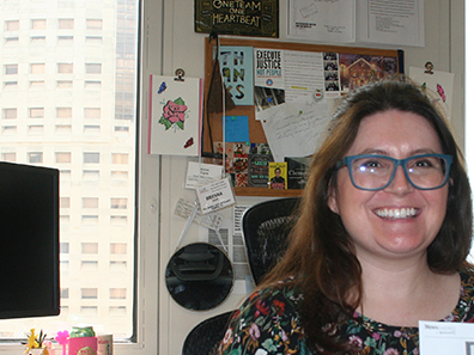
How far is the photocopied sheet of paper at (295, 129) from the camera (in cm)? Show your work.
Opposite edges: (262, 128), (331, 115)
True size ≈ 23.5 cm
Size in the image = √((331 - 262)² + (128 - 115)²) = 70 px
Focal length ≈ 650 px
Distance = focal length · true size / size in the image = 650 · 23.5 / 70 = 218.2 cm
